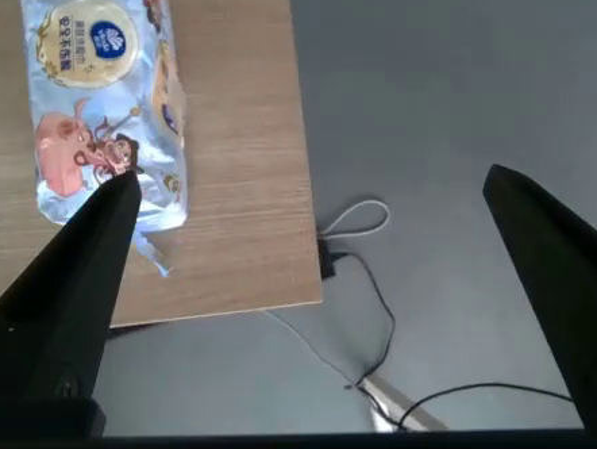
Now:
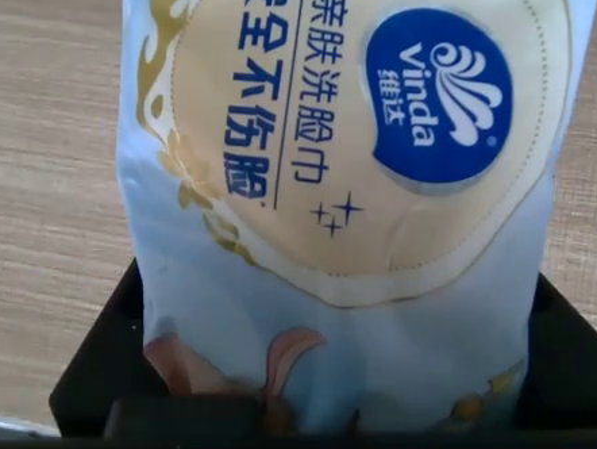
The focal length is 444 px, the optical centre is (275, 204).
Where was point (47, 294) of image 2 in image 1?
out of view
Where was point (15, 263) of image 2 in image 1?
out of view
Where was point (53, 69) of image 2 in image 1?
out of view
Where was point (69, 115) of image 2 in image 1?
out of view
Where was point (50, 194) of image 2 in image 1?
out of view
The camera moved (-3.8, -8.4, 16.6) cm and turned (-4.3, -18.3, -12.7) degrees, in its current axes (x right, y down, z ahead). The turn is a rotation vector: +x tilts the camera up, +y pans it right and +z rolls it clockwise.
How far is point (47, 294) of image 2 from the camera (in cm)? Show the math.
Match in image 1: out of view, so can't triangulate
Estimated depth ≈ 22.8 cm
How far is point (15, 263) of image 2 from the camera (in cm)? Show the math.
Match in image 1: out of view, so can't triangulate
Estimated depth ≈ 23.2 cm
